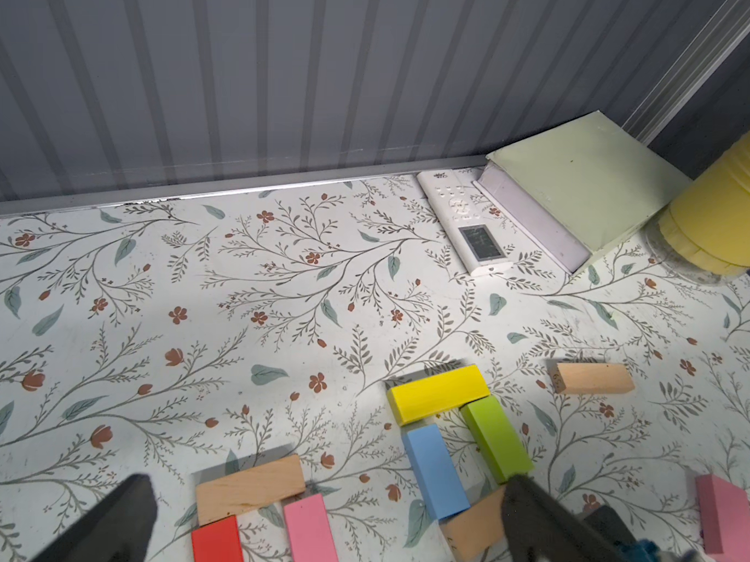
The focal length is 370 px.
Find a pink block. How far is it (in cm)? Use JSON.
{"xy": [313, 551], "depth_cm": 24.8}
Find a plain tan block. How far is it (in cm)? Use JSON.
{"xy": [248, 490], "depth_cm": 26.2}
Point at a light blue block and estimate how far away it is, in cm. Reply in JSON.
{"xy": [445, 497], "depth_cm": 27.8}
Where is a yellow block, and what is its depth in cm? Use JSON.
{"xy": [434, 394], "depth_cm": 32.2}
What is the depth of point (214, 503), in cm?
25.6
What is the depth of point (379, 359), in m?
0.349
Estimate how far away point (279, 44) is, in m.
0.379
